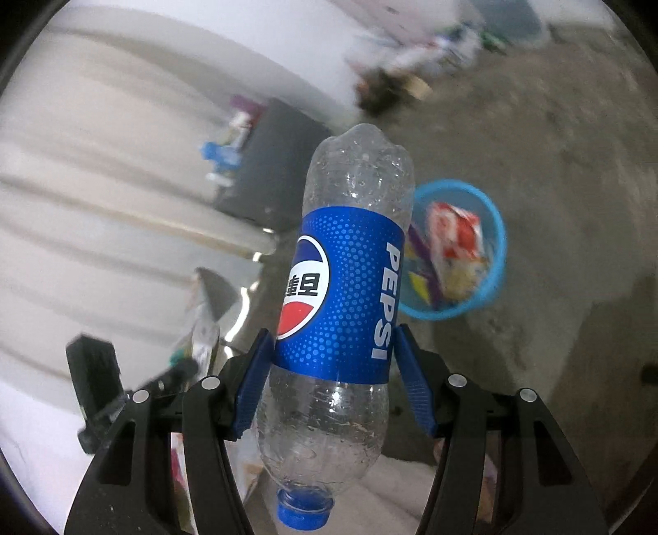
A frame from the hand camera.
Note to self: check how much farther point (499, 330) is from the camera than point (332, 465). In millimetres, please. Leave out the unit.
375
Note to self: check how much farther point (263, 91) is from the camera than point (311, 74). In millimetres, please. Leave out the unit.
144
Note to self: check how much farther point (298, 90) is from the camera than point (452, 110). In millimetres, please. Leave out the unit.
303
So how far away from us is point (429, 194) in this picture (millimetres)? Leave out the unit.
440
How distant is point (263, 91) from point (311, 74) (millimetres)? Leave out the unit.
304
